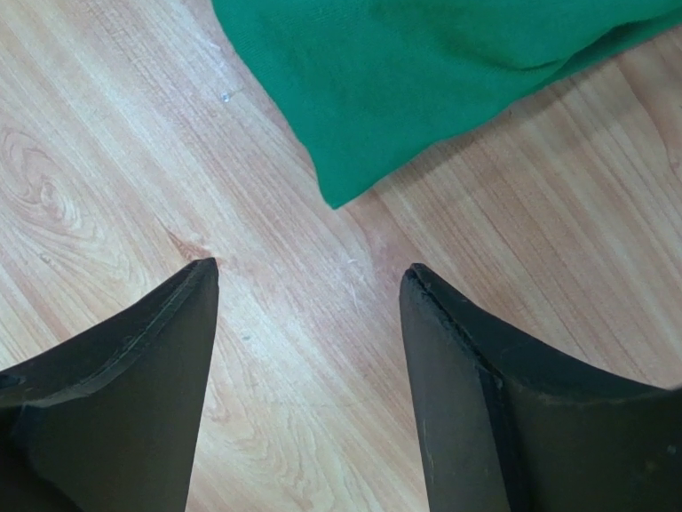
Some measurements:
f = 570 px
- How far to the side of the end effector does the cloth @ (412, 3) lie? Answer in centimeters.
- right: 2.4 cm
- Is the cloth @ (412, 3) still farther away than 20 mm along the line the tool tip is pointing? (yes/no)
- yes
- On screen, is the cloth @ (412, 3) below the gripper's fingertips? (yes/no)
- no
